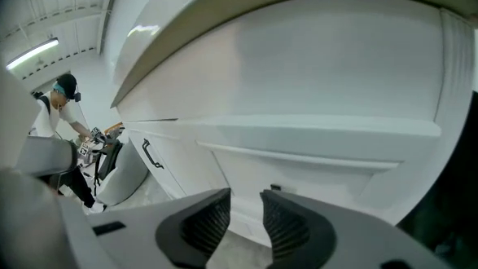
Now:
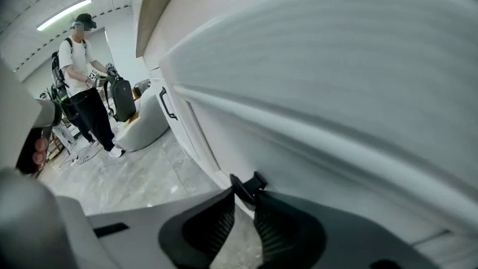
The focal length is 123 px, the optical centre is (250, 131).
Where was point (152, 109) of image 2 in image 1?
[130, 159]
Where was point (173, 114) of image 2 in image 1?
[158, 163]
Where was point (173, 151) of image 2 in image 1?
[157, 198]
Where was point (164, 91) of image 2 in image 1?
[147, 143]
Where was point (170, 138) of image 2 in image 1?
[151, 186]
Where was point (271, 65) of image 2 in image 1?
[259, 140]
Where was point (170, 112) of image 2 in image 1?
[155, 162]
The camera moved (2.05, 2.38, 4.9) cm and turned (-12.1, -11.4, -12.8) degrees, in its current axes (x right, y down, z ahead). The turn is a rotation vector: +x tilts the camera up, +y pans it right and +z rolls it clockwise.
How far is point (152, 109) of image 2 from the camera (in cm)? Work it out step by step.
In image 1: (130, 159)
Lens distortion: too large to triangulate
Estimated depth ≈ 105.8 cm
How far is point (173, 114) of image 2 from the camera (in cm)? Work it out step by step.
In image 1: (158, 163)
Lens distortion: too large to triangulate
Estimated depth ≈ 41.7 cm
